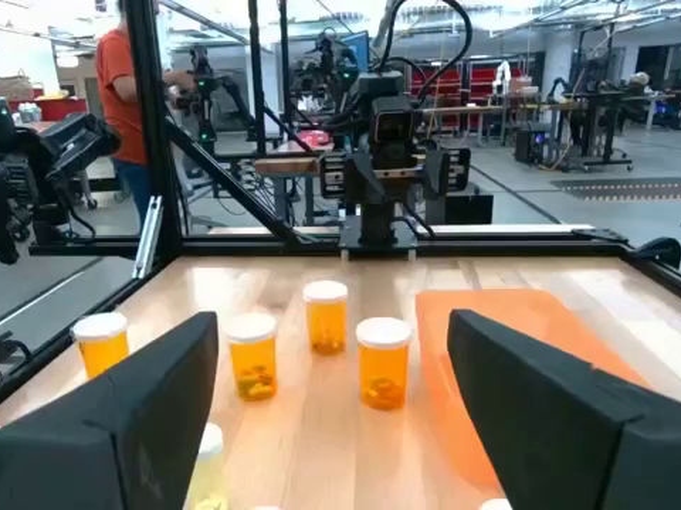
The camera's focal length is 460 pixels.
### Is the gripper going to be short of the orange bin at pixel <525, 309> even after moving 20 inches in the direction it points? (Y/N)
N.

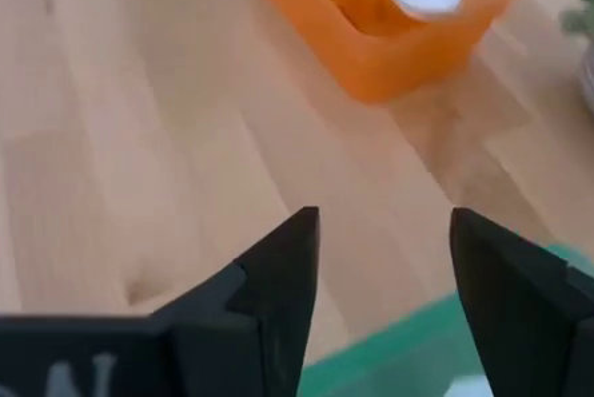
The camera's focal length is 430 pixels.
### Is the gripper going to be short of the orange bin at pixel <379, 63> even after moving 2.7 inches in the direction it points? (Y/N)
Y.

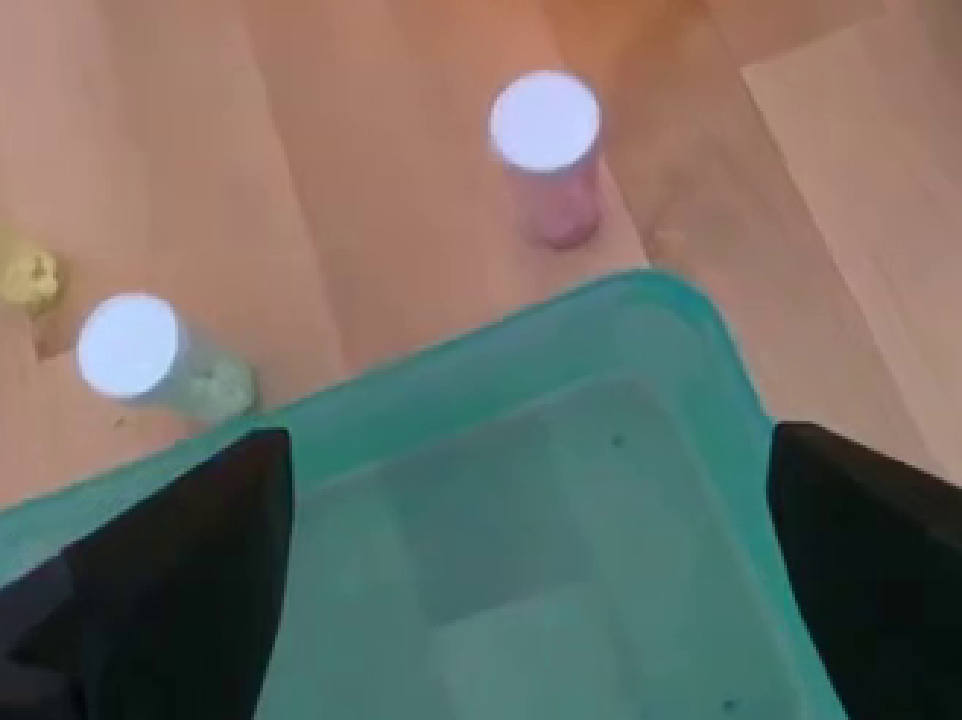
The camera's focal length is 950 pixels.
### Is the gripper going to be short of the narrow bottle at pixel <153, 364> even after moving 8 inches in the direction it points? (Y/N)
N.

